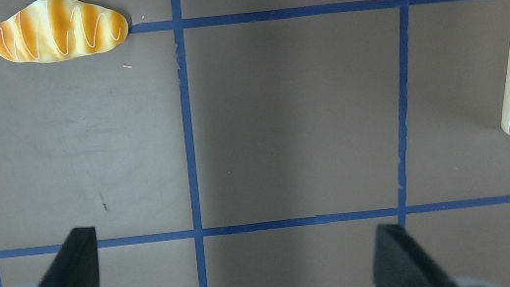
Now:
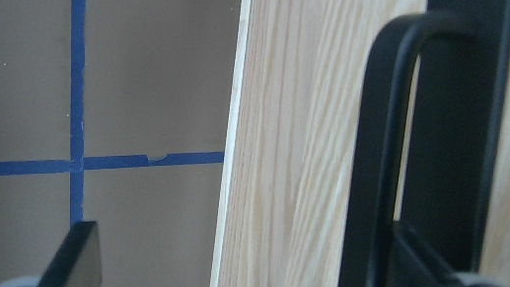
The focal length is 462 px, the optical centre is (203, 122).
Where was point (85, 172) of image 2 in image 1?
[410, 6]
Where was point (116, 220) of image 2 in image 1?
[431, 43]
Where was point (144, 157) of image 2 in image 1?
out of view
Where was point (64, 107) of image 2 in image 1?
out of view
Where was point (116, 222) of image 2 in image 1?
[431, 45]
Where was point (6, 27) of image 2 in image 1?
out of view
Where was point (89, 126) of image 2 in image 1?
out of view
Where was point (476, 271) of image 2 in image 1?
out of view
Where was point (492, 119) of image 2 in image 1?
out of view
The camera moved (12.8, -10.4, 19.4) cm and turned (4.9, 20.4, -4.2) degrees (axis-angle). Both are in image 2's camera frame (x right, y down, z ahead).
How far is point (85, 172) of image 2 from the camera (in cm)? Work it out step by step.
Match in image 1: (410, 6)
Lens distortion: small
Without the rotation = (410, 6) rotated by (-4.9, -20.4, 4.2) degrees = (237, 64)
Shift in x = 237 - 85 = 152 px
Pixels from centre = 237 - 203 = 34 px
Depth = (focal length · move right - pixels from centre · move ahead) / shift = (462 · 12.8 - 34 · 19.4) / 152 = (5913.6 - 659.6) / 152 = 5254 / 152 = 34.6 cm
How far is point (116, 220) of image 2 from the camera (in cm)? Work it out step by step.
Match in image 1: (431, 43)
Lens distortion: small
Without the rotation = (431, 43) rotated by (-4.9, -20.4, 4.2) degrees = (252, 99)
Shift in x = 252 - 116 = 136 px
Pixels from centre = 252 - 203 = 49 px
Depth = (focal length · move right - pixels from centre · move ahead) / shift = (462 · 12.8 - 49 · 19.4) / 136 = (5913.6 - 950.6) / 136 = 4963 / 136 = 36.5 cm
